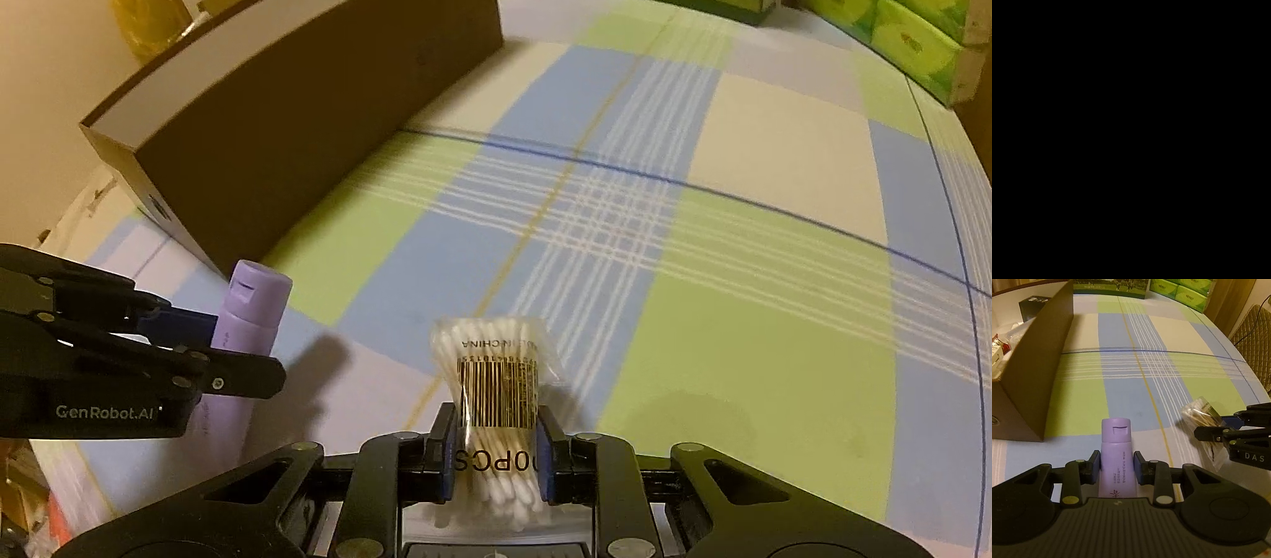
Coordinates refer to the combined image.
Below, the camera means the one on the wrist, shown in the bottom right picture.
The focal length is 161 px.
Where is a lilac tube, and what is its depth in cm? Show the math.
Location: (1117, 450)
Edges: (1100, 457), (1132, 457)
Span in the image = 1132 − 1100 = 32 px
Physical span ≈ 2.8 cm
Distance from the camera = focal length × physical span / span in the image = 161 × 2.8 / 32 = 14.1 cm
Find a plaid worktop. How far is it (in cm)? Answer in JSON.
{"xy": [1083, 390], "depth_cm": 23.5}
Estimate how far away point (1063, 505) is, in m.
0.056
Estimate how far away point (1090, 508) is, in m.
0.056
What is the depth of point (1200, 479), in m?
0.077
